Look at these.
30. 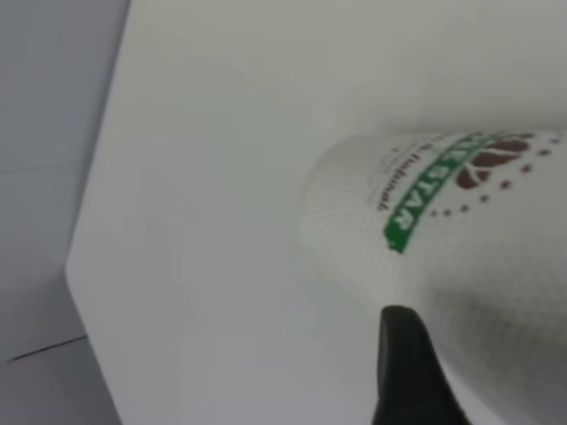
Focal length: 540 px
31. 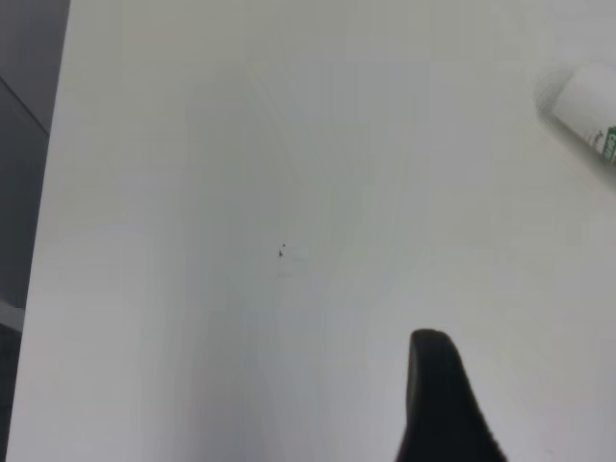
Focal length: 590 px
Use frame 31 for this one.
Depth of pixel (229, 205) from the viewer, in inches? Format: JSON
{"answer_in": 21.4}
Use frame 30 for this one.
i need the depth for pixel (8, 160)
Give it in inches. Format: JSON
{"answer_in": 20.4}
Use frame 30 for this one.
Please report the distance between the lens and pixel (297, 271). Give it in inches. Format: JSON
{"answer_in": 12.4}
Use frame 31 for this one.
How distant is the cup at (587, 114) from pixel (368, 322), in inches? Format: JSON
{"answer_in": 10.6}
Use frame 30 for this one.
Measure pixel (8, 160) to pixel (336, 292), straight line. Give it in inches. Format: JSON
{"answer_in": 15.0}
